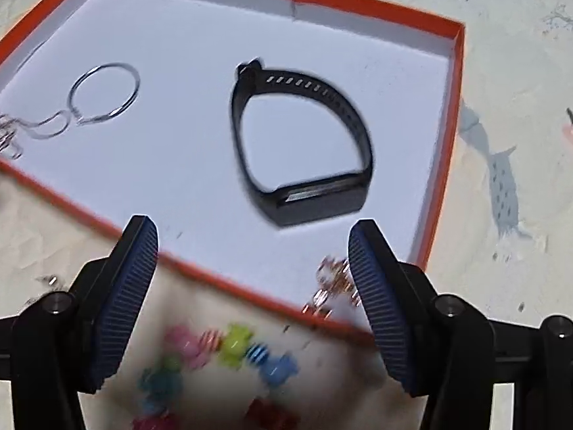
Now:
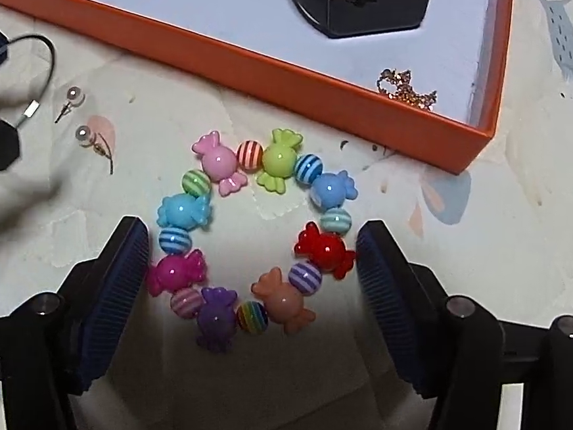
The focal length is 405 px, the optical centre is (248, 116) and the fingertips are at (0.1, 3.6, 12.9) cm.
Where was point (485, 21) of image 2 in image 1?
[423, 200]
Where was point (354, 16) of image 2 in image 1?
[301, 210]
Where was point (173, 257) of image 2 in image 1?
[154, 417]
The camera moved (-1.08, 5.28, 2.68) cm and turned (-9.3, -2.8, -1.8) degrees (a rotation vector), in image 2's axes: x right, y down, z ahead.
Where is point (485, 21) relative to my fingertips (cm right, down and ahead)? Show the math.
Same point in image 1: (423, 200)
Lens distortion: too large to triangulate
Depth ~ 15.2 cm
Right of the camera ~ 10.4 cm
Down from the camera ~ -4.2 cm
From the fingertips = (right, down, depth) - fingertips = (10.4, -4.2, 15.2) - (0.1, 3.6, 12.9) = (10.3, -7.8, 2.3) cm
If I closed now, would that point be between the fingertips? no
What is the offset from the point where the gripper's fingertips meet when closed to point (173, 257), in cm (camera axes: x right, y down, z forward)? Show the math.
Same point in image 1: (154, 417)
Lens distortion: too large to triangulate
Depth ~ 11.2 cm
Right of the camera ~ -2.2 cm
Down from the camera ~ 4.1 cm
From the fingertips = (right, down, depth) - fingertips = (-2.2, 4.1, 11.2) - (0.1, 3.6, 12.9) = (-2.3, 0.5, -1.7) cm
If I closed now, would that point be between the fingertips? maybe
